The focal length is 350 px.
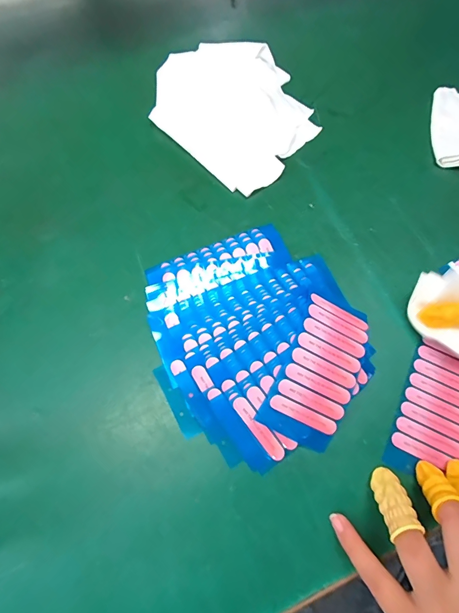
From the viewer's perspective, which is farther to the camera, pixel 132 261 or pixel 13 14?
pixel 13 14

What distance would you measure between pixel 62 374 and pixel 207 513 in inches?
5.71

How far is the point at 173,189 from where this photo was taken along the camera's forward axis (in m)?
0.321

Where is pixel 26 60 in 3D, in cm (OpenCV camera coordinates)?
(-21.6, -26.1, 37.3)

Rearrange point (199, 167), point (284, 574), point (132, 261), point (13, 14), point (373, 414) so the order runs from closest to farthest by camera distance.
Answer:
point (284, 574), point (373, 414), point (132, 261), point (199, 167), point (13, 14)

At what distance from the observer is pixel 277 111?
0.349m

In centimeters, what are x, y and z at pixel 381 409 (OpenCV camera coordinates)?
(11.3, 7.6, 25.8)

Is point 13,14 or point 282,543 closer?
point 282,543

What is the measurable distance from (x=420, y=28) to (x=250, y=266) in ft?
1.349

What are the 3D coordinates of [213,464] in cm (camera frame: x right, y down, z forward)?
(-1.1, 11.1, 24.7)

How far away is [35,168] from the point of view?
1.058 feet

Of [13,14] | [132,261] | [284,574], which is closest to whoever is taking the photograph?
[284,574]

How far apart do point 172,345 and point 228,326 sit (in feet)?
0.146

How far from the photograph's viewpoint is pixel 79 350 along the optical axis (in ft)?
0.893

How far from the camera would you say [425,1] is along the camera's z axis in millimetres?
451

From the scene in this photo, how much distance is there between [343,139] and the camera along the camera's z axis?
0.347m

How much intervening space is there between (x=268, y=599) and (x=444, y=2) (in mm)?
671

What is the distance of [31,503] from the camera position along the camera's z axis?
236 millimetres

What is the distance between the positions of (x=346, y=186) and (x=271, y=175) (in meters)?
0.073

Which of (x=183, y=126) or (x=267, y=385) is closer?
(x=267, y=385)

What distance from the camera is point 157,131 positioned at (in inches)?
13.35

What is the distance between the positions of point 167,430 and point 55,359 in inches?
4.05

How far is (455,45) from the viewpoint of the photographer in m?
0.401
